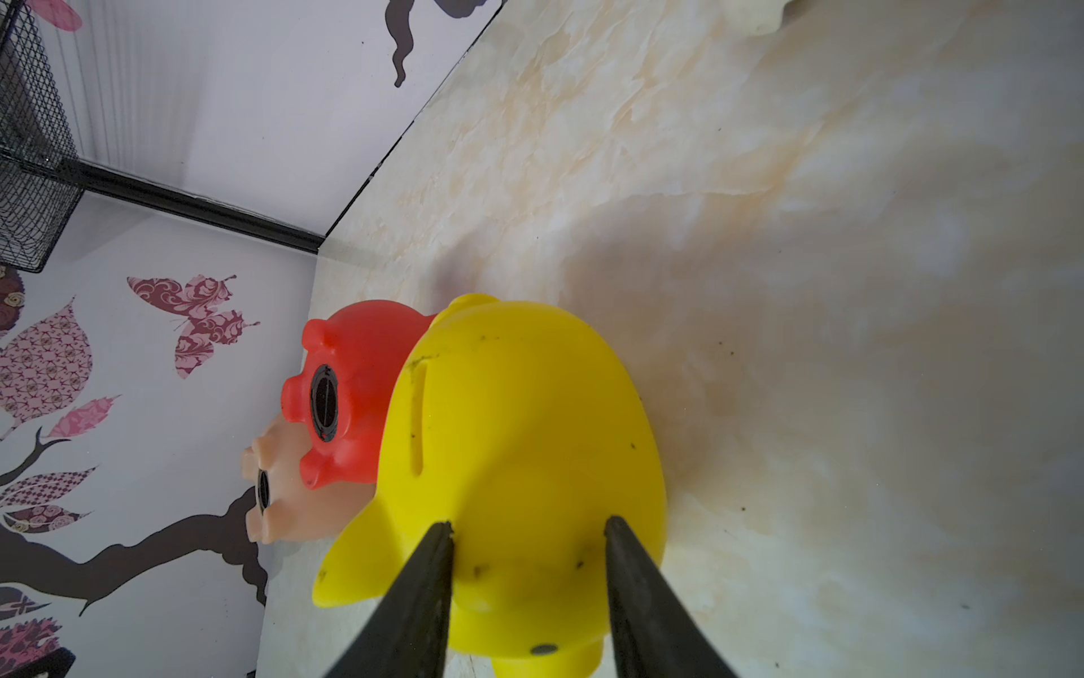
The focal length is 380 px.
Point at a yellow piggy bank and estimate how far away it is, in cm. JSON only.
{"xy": [517, 450], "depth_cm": 10.2}
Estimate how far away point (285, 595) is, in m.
0.54
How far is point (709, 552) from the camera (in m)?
0.14
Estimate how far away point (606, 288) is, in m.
0.20
